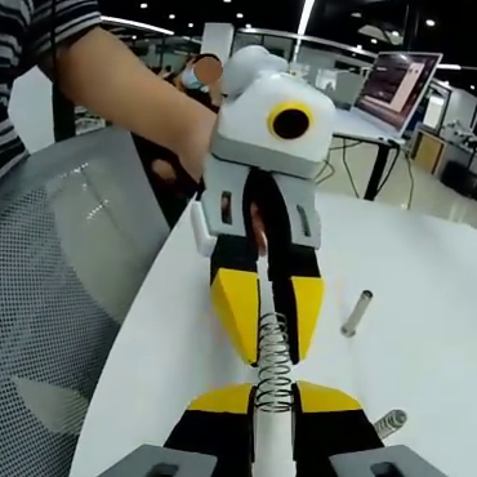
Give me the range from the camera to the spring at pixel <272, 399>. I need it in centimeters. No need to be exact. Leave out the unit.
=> 12
